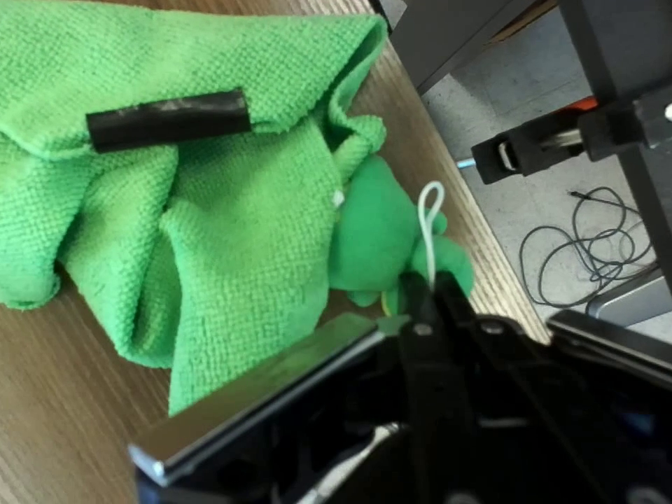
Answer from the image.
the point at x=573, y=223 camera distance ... 95.8 centimetres
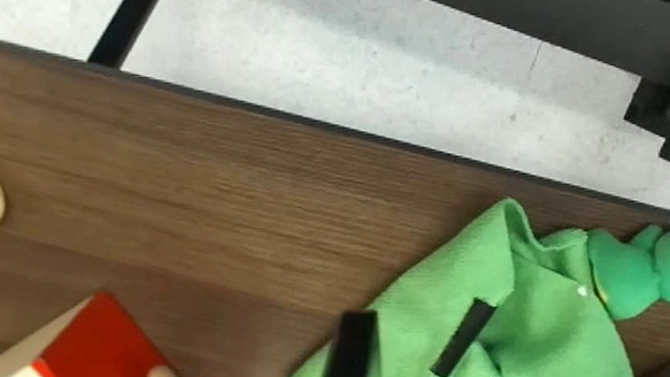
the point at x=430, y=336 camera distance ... 46.5 centimetres
